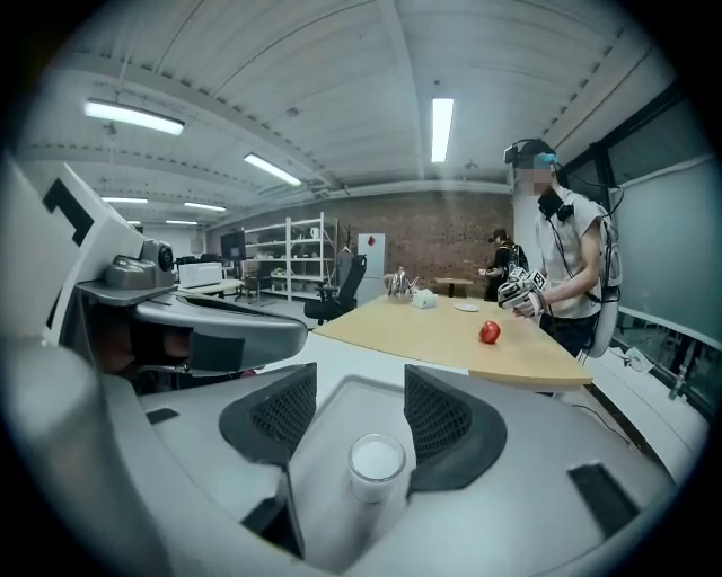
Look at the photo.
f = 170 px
[request] Depth estimate for the point at 505,330, please. I need it in feet.
[reply] 2.1 ft
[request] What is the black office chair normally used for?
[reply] It is normally used for sitting on, usually at a desk.
[request] Estimate how far from the lens the red apple located at 490,331 is. I need it in feet.
[reply] 1.7 ft
[request] From where this photo was taken, how far away is the wooden table located at 452,327? I need it in feet.
[reply] 2.3 ft
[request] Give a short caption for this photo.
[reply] Robot's view of a workshop with people nearby
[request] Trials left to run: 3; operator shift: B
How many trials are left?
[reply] 3 trials
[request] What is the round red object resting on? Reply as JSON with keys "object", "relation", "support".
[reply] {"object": "round red object", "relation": "on", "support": "wooden table"}
[request] How far do you reckon the red apple located at 490,331 is from the wooden table located at 452,327? I need it in feet.
[reply] 0.6 ft
